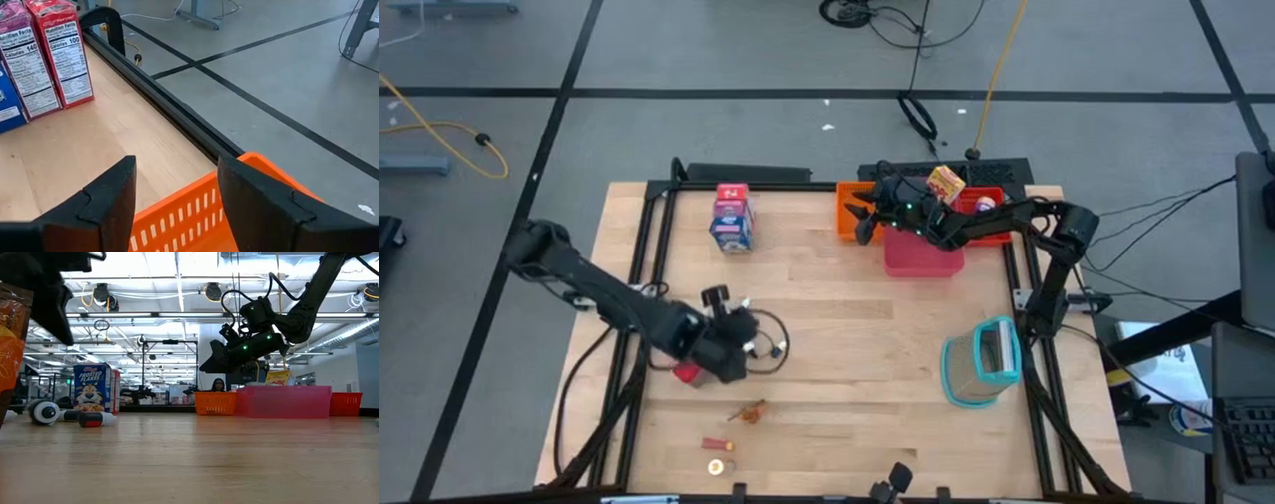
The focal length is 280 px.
Right or left: which way to slide the gripper toward the orange tray at x=191, y=225? right
By how much should the gripper move forward to bring its tips level with the orange tray at x=191, y=225? Give it in centimeters. Digits only. 5.7
State the up/down offset of the orange tray at x=191, y=225 from the gripper's pointing line in the gripper's own frame. Give it in centimeters. Digits only. Use signs: + is down. 8.0
